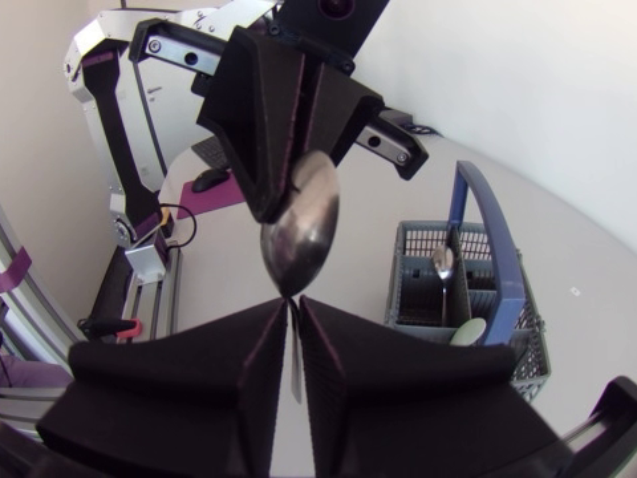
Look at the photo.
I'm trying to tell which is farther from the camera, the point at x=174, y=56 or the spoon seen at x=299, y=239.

The point at x=174, y=56.

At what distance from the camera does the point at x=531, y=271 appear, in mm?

421 mm.

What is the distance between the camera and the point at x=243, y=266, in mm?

529 mm.

